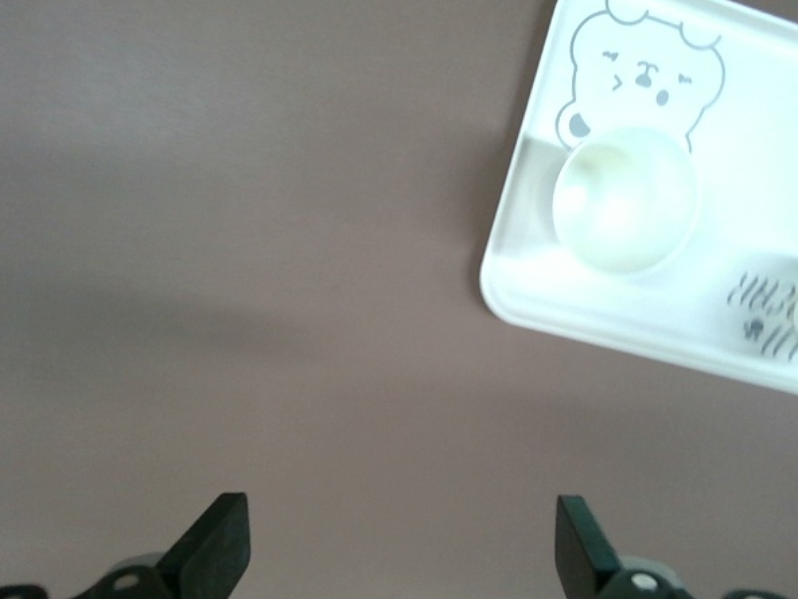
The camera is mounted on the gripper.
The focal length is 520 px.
In gripper-forward terms, how far away is the tray near column 781, row 147 from the tips?
Answer: About 7.6 in.
For alignment with the tray near column 781, row 147, how much vertical motion in the tool frame does the gripper need?
Answer: Up by 6.5 in.
How far do the fingertips need to slide left or right to match up with the tray near column 781, row 147?
Answer: Right by 9.4 in.
